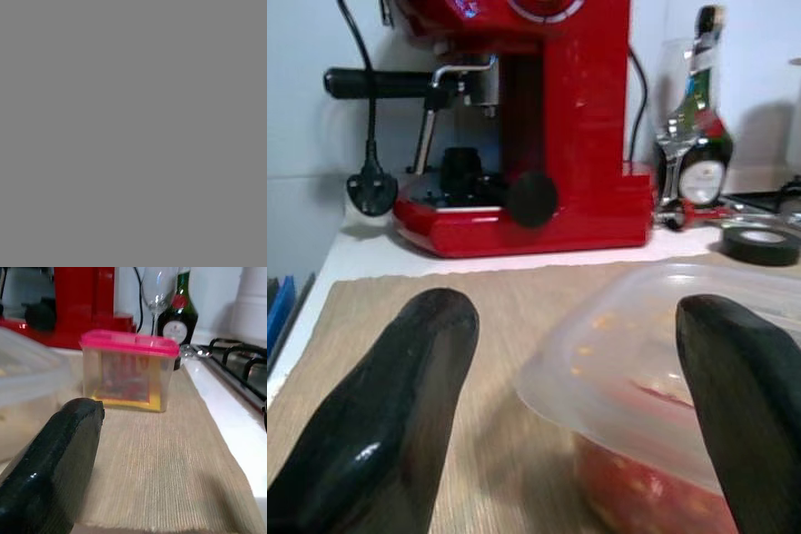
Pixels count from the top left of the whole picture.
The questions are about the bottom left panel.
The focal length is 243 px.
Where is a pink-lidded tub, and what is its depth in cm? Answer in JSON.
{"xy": [130, 370], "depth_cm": 24.0}
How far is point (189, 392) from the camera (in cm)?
28.0
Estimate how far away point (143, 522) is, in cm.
11.8
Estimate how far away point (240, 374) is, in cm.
36.8
